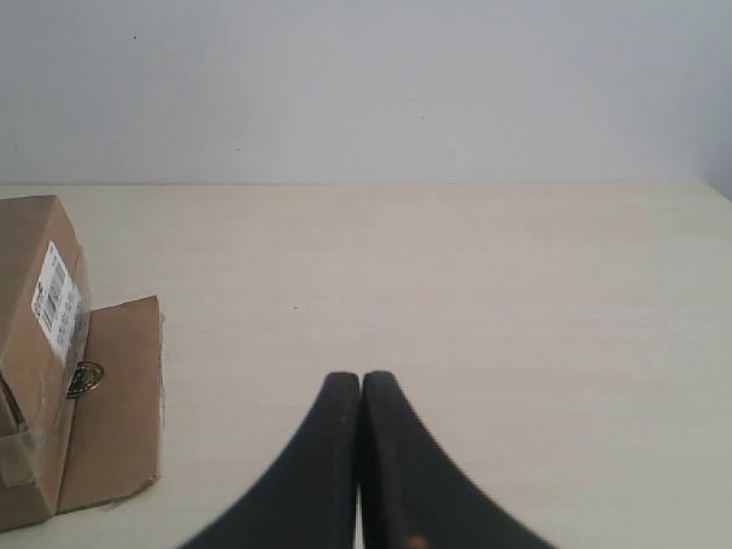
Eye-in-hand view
how far behind the surface at x=16, y=532, depth-wise, is the surface at x=584, y=167?
A. 394 mm
B. 776 mm
A
Let me know whether the surface at x=578, y=21 is farther from the camera than 1000 mm.
A. Yes
B. No
B
Estimate how far from the lens the surface at x=71, y=455 is.
A. 162 mm
B. 351 mm
B
